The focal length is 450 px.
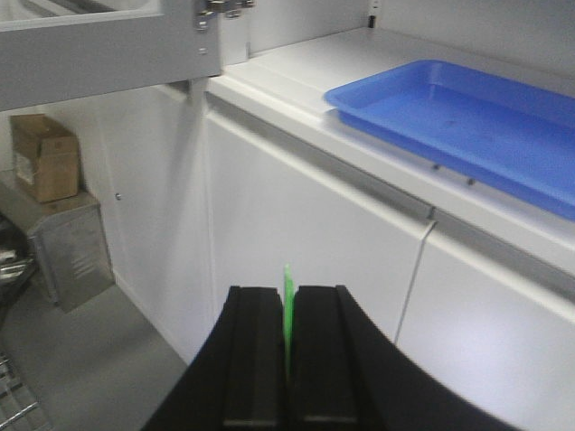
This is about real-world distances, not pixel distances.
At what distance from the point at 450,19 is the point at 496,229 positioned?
56.5 cm

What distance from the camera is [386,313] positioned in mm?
602

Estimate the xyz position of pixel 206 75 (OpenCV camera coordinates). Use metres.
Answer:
(-0.126, -0.218, 0.690)

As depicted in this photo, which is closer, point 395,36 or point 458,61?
point 458,61

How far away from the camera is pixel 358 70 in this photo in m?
0.75

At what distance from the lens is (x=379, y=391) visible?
0.253 feet

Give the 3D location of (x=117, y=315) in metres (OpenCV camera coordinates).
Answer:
(-0.570, 0.337, 1.529)

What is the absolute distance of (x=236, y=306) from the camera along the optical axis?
112 millimetres

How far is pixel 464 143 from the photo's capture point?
53.6 centimetres

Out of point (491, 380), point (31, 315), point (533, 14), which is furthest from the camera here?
point (31, 315)

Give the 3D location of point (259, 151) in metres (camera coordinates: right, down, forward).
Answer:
(-0.042, -0.098, 0.673)

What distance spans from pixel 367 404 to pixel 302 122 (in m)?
0.53

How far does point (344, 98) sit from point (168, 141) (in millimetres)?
433

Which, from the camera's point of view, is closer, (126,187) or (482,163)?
(482,163)

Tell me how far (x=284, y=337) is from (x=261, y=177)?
59.8 cm

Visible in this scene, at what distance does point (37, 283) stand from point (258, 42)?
128.9cm

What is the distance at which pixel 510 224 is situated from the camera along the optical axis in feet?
1.43

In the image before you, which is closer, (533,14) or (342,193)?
(342,193)

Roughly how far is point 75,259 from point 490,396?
1.31 m

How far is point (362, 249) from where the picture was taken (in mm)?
589

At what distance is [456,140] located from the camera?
54.2 cm

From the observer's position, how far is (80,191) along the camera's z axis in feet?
4.70

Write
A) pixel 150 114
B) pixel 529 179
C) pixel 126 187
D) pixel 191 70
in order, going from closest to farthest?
pixel 529 179
pixel 191 70
pixel 150 114
pixel 126 187
